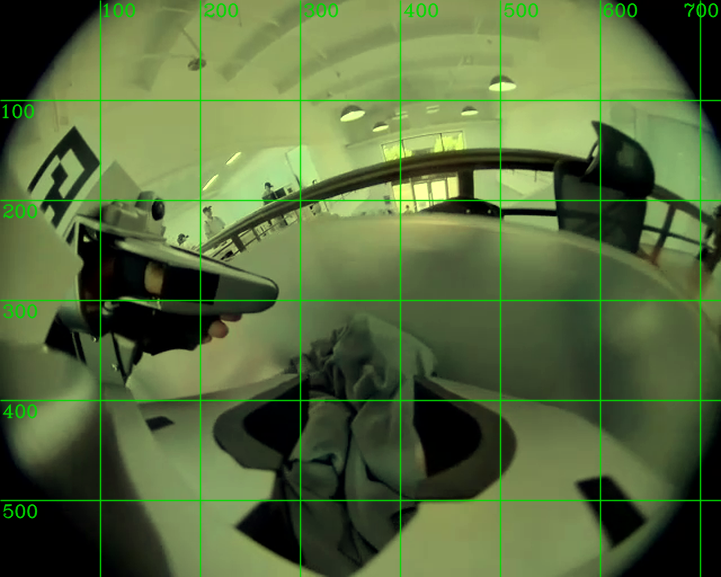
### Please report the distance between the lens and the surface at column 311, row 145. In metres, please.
Approximately 3.86 m.

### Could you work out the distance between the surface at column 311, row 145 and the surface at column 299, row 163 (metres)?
About 0.63 m apart.

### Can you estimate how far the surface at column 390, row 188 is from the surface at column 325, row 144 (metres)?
Close to 3.10 m.

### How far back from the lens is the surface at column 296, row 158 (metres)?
It's 4.00 m away.

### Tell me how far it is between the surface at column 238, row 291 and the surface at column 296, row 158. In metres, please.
roughly 5.79 m

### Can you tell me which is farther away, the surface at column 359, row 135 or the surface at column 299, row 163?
Farther: the surface at column 359, row 135

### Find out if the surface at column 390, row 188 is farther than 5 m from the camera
Yes

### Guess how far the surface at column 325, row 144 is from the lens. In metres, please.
Close to 4.35 m.

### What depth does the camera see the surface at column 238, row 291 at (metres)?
About 0.10 m.

